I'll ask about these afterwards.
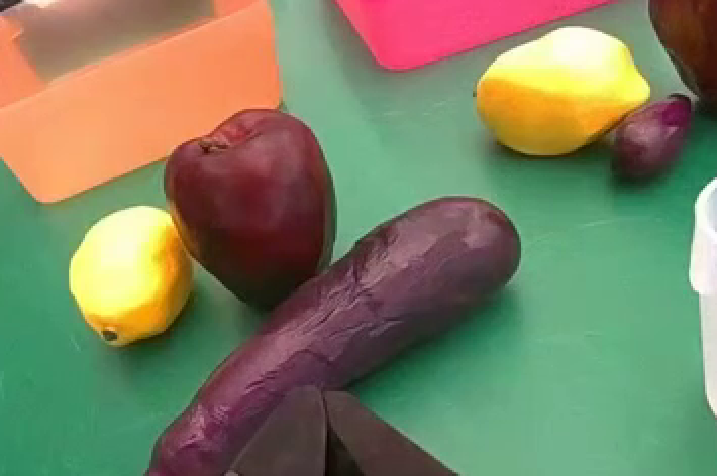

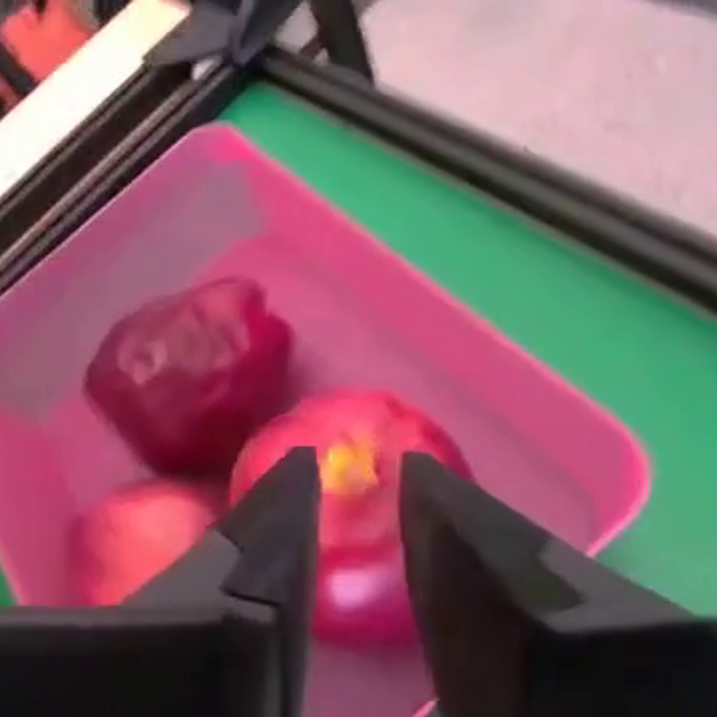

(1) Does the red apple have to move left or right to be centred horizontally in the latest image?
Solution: right
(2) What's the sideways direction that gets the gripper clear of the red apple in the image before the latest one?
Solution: right
